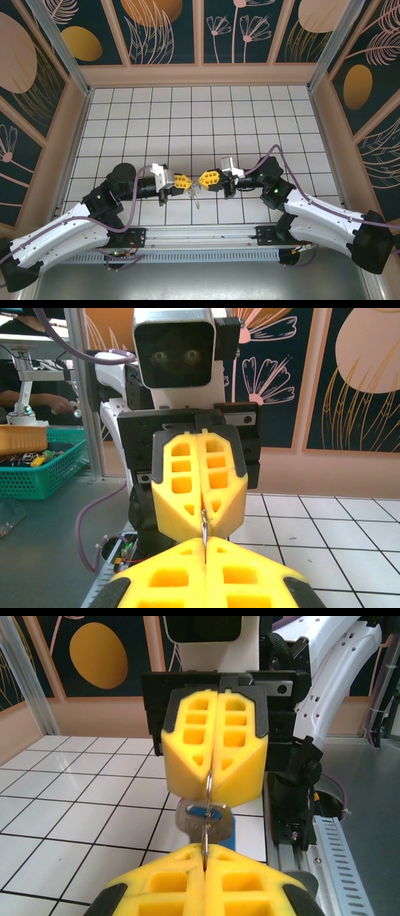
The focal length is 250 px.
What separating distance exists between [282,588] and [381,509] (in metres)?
0.721

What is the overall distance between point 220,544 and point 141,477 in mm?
122

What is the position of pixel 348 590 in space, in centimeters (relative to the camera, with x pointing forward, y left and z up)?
(40.1, -24.4, -21.3)

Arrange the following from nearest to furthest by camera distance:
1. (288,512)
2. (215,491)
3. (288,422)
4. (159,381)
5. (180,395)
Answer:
(215,491)
(159,381)
(180,395)
(288,512)
(288,422)

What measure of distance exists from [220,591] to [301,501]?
0.659 m

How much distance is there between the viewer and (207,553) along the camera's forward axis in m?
0.077

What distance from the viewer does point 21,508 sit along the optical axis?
588 mm

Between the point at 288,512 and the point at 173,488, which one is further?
the point at 288,512

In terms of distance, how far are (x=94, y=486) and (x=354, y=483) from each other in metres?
0.766

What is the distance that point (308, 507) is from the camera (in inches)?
24.59

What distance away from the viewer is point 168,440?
146mm

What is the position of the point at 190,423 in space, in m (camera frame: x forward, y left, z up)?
(0.161, 0.006, 0.024)

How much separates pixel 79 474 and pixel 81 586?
0.453 metres

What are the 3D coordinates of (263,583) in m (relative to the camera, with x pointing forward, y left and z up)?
(0.063, -0.016, -0.032)

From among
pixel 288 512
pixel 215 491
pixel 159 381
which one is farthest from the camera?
pixel 288 512

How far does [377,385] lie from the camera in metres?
0.634

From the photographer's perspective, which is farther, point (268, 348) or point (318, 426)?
point (318, 426)

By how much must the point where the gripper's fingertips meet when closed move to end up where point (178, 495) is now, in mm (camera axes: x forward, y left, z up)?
(29, 13, 17)

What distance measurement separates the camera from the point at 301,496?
0.680 meters

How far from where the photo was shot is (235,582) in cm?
7.3

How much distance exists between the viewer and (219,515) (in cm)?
11.5

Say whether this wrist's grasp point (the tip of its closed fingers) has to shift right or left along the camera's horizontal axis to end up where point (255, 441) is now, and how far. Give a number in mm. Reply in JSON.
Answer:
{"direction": "right", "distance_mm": 39}

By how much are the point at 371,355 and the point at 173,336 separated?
684 mm

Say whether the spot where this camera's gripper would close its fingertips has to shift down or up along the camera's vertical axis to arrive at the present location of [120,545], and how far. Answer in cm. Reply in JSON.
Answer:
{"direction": "down", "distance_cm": 13.6}

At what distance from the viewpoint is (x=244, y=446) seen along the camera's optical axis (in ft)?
0.606

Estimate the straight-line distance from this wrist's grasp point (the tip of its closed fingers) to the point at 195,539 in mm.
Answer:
10

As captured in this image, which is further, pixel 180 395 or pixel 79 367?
pixel 79 367
